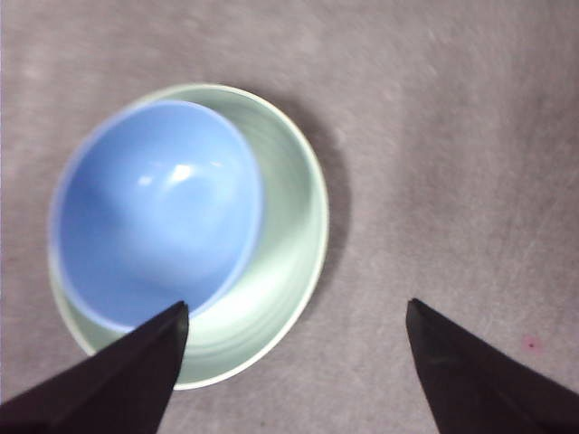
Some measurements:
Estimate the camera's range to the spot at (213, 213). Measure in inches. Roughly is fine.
11 inches.
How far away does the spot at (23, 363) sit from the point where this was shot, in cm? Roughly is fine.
The spot at (23, 363) sits about 31 centimetres away.
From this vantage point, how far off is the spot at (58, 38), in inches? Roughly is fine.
It's about 14 inches away.
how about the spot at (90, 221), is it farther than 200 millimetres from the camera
Yes
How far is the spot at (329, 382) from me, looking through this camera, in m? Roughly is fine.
0.25 metres from the camera.
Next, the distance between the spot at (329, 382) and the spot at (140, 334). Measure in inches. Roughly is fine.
~7 inches
